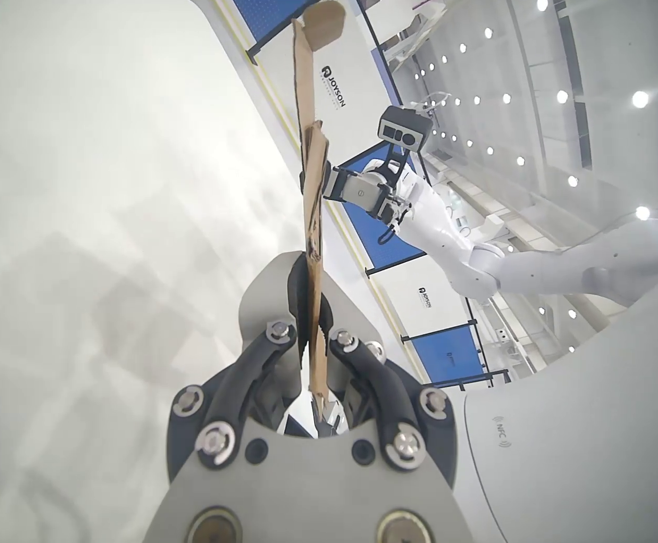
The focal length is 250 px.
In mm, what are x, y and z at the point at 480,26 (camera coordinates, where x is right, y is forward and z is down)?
(3031, 4758, -4880)

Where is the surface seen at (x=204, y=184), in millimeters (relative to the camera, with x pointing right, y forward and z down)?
(-160, 310, -112)

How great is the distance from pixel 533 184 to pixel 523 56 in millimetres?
2499

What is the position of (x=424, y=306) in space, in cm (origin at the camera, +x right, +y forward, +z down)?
(142.6, 380.2, 52.3)

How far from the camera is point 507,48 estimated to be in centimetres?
449.1

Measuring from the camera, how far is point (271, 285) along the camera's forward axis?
0.109 m

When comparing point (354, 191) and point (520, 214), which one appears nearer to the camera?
point (354, 191)

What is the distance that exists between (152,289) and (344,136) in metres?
2.998

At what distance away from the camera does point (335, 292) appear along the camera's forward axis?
11.5 cm

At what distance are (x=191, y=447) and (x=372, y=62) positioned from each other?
314.2 cm

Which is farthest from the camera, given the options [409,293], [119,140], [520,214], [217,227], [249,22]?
[520,214]

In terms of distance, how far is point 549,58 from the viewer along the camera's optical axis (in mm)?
3912

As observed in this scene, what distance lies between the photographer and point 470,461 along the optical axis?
29.7 centimetres

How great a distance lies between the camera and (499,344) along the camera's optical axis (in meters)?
5.105

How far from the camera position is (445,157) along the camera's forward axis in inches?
277.90

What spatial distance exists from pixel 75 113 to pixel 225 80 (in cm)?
36.2

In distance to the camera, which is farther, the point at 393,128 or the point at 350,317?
the point at 393,128

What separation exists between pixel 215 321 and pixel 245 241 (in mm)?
137

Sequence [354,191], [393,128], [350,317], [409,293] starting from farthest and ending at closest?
[409,293] → [354,191] → [393,128] → [350,317]

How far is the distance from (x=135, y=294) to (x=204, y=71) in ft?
1.375

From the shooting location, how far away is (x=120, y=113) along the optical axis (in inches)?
8.81

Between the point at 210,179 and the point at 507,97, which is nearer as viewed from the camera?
the point at 210,179

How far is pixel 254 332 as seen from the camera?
0.094 meters
